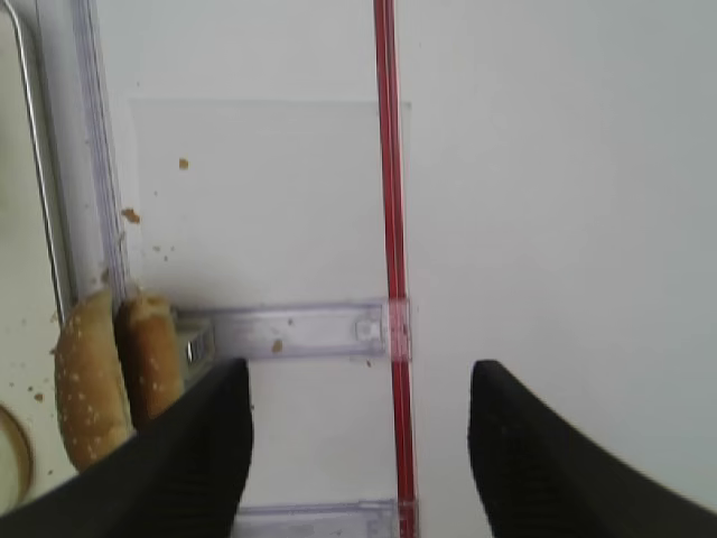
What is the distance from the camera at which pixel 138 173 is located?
31.2cm

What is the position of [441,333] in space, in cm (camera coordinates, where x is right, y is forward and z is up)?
(4.8, 32.3, -4.8)

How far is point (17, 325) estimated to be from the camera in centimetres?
32.6

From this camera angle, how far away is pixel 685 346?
0.321 m

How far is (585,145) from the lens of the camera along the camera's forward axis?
304 millimetres

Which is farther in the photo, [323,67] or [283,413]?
[283,413]

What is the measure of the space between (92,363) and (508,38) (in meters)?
0.258

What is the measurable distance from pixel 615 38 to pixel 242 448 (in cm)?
29.8

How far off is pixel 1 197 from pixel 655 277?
14.80 inches

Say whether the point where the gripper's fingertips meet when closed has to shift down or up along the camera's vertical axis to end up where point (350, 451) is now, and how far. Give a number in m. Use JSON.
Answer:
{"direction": "down", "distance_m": 0.089}

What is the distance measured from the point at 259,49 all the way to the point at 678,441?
333 millimetres

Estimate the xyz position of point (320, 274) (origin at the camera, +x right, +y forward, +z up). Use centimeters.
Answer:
(-2.4, 31.9, -1.3)

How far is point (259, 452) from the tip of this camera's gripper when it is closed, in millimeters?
30

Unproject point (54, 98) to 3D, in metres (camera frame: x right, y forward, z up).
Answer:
(-0.170, 0.306, 0.085)

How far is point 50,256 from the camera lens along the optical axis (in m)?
0.318

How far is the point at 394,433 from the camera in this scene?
33.4 centimetres

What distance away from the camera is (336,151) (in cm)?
30.8

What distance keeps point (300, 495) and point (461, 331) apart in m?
0.143

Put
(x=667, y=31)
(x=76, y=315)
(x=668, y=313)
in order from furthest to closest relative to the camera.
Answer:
(x=668, y=313) → (x=667, y=31) → (x=76, y=315)

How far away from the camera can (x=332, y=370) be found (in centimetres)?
32.8

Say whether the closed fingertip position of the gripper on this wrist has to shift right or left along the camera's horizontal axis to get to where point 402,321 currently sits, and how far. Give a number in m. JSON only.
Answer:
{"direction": "right", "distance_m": 0.025}

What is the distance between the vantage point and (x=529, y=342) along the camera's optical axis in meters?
0.323

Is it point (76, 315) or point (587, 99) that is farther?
point (587, 99)

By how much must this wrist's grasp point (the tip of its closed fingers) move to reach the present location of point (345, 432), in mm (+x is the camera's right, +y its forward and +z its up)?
(-10, 215, -77)

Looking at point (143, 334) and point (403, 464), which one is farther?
point (403, 464)

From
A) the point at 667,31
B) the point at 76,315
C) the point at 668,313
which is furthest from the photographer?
the point at 668,313

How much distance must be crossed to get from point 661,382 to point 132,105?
1.125 ft
